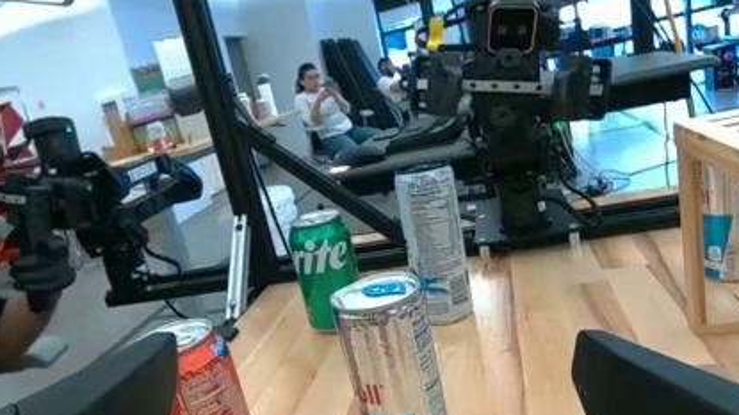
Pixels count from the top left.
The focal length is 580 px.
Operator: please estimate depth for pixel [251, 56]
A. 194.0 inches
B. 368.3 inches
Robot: A
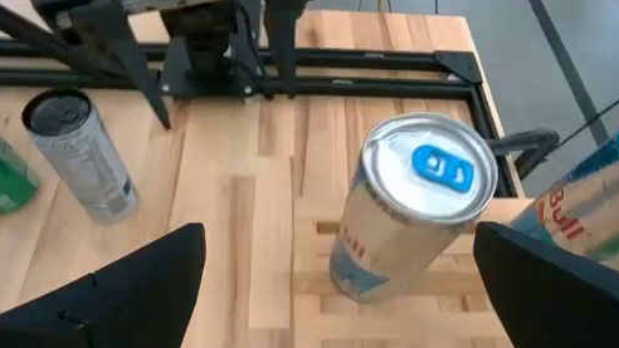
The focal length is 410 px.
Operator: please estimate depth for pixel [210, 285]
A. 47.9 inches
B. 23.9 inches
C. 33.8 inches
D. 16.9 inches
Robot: D
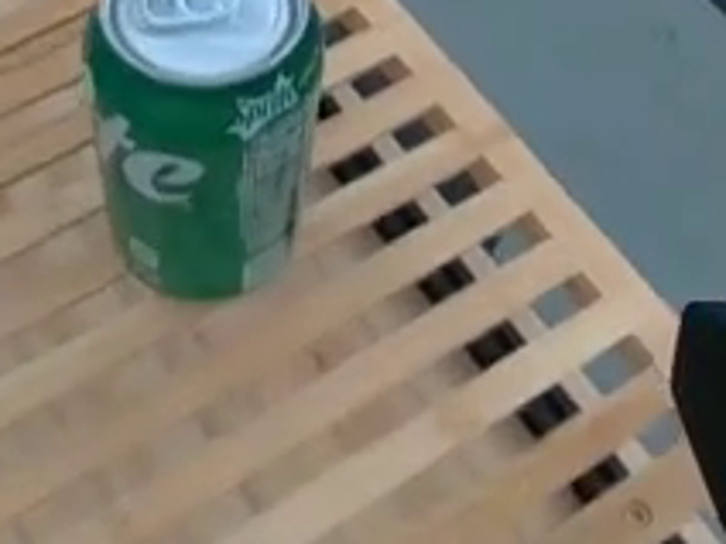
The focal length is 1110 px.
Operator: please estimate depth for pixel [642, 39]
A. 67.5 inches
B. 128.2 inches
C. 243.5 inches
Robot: A
